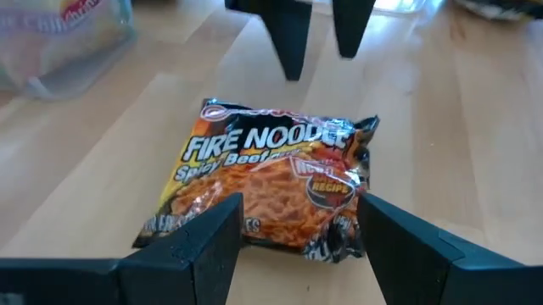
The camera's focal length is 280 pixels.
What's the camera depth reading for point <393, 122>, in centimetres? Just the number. 23.9
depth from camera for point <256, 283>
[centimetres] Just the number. 15.6
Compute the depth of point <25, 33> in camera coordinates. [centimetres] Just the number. 19.5
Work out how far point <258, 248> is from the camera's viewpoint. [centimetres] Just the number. 16.9
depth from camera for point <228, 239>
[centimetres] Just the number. 8.4
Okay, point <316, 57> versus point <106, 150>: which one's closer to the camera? point <106, 150>
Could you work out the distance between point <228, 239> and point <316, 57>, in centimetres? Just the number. 25.0
